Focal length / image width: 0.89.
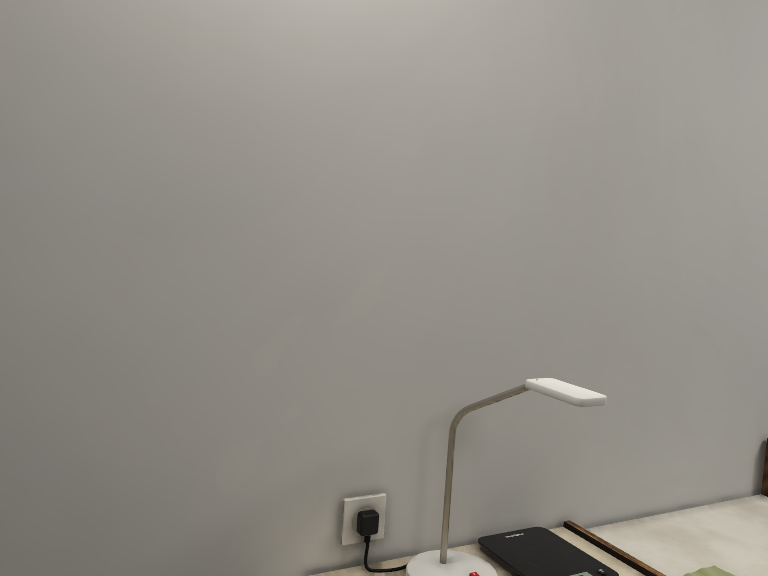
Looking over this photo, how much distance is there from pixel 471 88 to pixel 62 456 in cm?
90.4

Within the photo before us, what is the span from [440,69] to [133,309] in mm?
658

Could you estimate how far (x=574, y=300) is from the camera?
1.408m

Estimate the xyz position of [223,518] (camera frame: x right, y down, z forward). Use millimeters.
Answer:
(-260, 373, 1108)

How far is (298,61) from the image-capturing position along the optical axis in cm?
108.6

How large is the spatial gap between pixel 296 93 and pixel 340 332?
0.400m

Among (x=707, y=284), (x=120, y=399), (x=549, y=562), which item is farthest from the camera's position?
(x=707, y=284)

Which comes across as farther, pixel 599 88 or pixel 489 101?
pixel 599 88

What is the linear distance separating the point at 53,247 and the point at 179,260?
0.172 metres

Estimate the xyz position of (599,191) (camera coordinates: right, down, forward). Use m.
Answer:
(0.444, -0.199, 1.409)

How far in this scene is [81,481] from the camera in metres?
1.001

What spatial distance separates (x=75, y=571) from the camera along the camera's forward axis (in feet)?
3.315

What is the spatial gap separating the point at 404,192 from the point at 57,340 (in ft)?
1.968

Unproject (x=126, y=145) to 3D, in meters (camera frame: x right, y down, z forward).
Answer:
(-0.370, -0.205, 0.982)

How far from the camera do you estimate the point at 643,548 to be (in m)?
1.400

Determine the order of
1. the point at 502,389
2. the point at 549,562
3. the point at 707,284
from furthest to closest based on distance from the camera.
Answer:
the point at 707,284 → the point at 502,389 → the point at 549,562

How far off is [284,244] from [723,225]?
1076 millimetres

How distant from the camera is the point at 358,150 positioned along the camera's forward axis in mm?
1150

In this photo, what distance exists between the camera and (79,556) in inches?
39.80

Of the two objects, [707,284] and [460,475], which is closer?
[460,475]

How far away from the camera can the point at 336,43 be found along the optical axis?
1112 millimetres

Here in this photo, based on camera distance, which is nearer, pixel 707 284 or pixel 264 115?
pixel 264 115

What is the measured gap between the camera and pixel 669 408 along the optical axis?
1577 millimetres
